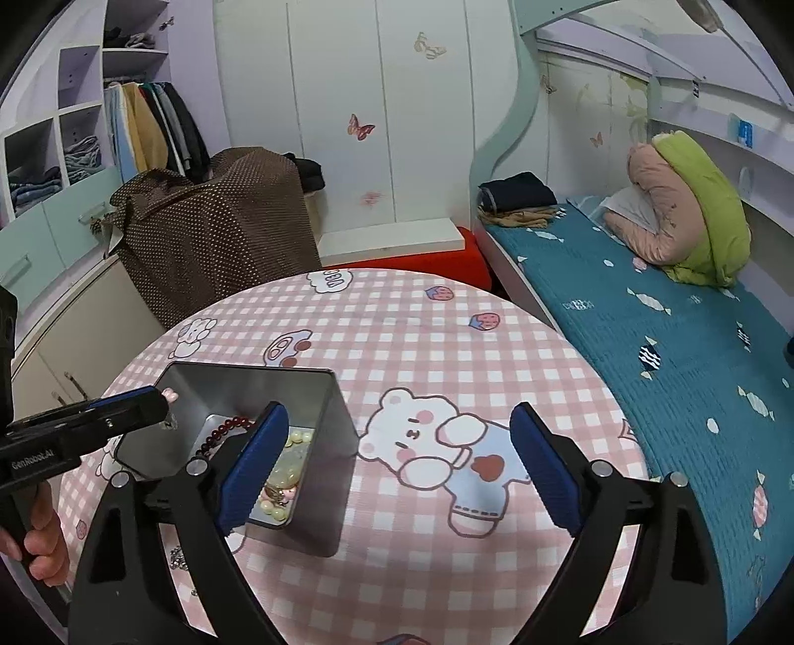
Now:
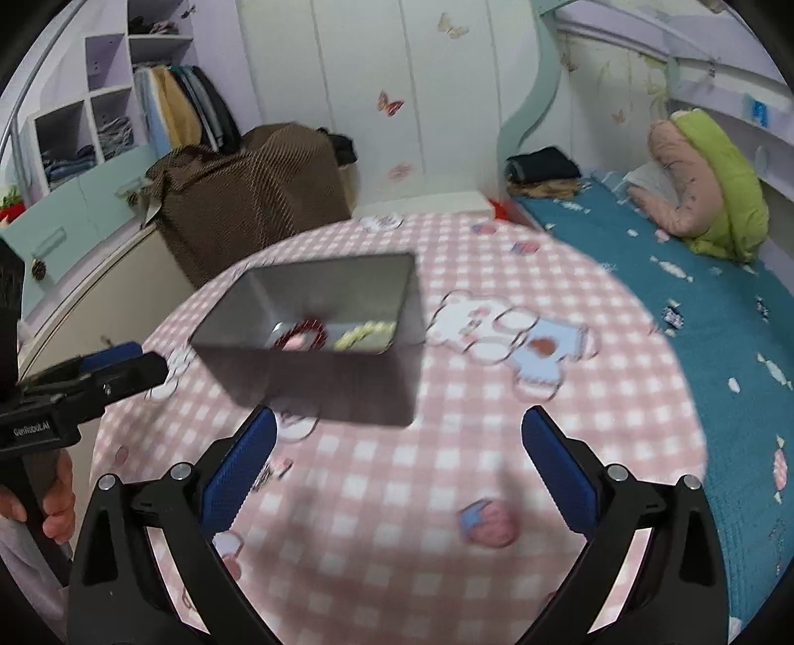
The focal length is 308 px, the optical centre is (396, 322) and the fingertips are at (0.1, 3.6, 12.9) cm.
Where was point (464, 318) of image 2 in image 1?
[402, 426]
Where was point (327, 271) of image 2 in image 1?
[250, 375]
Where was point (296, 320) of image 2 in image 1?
[227, 414]
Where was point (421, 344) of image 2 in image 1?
[353, 456]
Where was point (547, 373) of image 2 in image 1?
[488, 504]
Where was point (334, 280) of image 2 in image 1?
[258, 384]
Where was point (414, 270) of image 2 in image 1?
[335, 384]
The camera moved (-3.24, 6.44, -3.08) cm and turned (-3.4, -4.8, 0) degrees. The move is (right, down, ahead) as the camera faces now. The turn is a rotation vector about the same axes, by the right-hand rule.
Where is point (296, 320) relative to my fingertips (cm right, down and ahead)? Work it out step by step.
Match in image 1: (227, 414)
Lens distortion: too large to triangulate
Estimated depth ≈ 26.4 cm
Right of the camera ≈ -9.0 cm
Down from the camera ≈ -0.2 cm
Offset = (right, down, depth) - fingertips = (-9.0, -0.2, 26.4) - (0.1, 3.6, 12.9) = (-9.1, -3.8, 13.5) cm
Between the fingers? no
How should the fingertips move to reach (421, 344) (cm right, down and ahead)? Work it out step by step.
Match in image 1: (353, 456)
Lens distortion: too large to triangulate
Estimated depth ≈ 20.6 cm
Right of the camera = (x - centre x) * depth / focal length = (421 - 396) * 20.6 / 308 = 1.7 cm
Down from the camera = (y - centre y) * depth / focal length = (344 - 322) * 20.6 / 308 = 1.5 cm
Offset = (right, down, depth) - fingertips = (1.7, 1.5, 20.6) - (0.1, 3.6, 12.9) = (1.6, -2.1, 7.7) cm
Between the fingers? no
